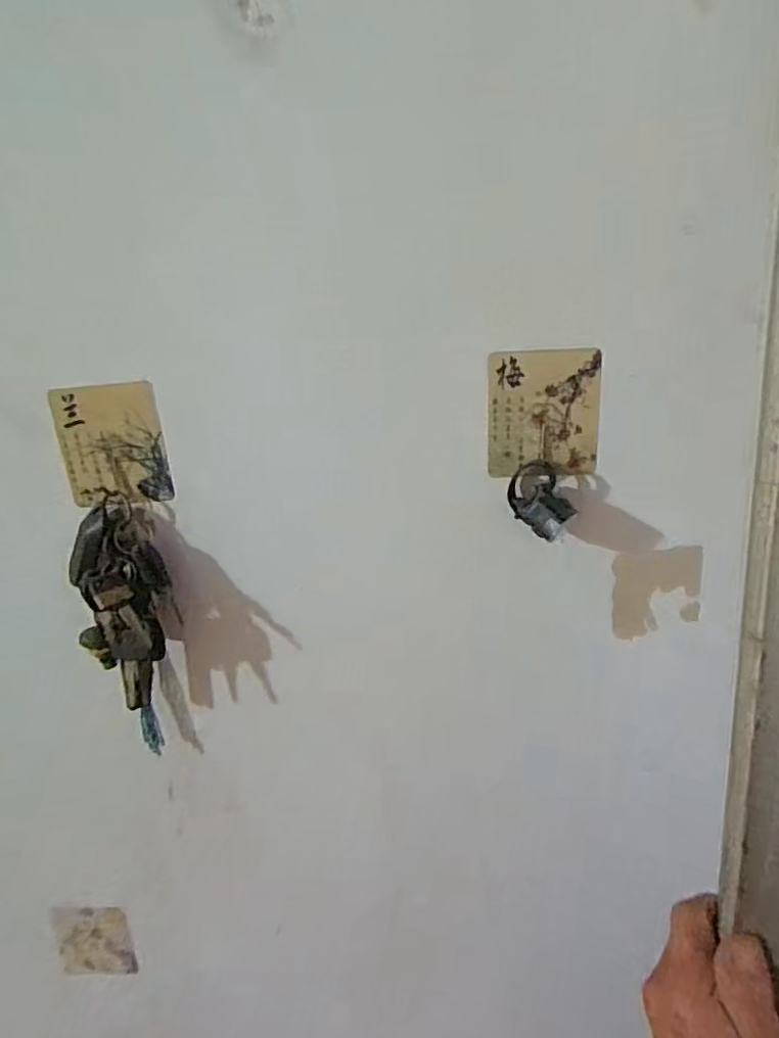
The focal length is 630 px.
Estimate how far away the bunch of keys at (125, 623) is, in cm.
45.5
